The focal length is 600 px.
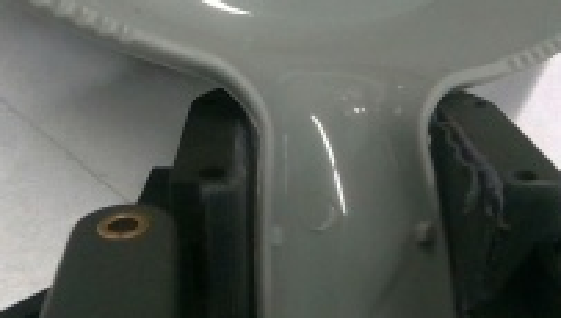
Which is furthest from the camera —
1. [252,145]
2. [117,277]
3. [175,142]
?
[175,142]

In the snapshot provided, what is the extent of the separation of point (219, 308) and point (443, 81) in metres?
0.052

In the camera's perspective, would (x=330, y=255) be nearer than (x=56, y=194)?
Yes

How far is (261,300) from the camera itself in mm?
85

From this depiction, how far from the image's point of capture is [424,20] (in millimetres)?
125

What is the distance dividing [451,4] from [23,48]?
85 millimetres

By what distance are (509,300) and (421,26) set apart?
0.203ft

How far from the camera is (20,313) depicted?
0.071m

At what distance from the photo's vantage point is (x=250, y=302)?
8.4 cm

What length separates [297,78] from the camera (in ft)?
0.333

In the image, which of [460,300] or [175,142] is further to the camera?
[175,142]

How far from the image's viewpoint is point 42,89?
11.1 cm

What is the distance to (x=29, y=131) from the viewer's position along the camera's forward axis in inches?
4.29

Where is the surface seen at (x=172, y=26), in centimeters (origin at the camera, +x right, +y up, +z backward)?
(-1.8, 2.3, -10.5)

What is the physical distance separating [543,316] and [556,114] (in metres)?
0.081

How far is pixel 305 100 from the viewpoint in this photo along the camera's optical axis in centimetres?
9.8

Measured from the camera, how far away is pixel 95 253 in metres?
0.070

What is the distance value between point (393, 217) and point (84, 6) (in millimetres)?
53

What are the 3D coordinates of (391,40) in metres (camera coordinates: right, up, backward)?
(0.022, 0.023, -0.119)

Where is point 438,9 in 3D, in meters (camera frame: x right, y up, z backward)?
(0.033, 0.031, -0.127)

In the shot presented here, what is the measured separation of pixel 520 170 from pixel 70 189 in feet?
0.249

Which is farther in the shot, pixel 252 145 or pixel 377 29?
pixel 377 29

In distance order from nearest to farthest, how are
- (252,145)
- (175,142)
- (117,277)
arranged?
(117,277), (252,145), (175,142)
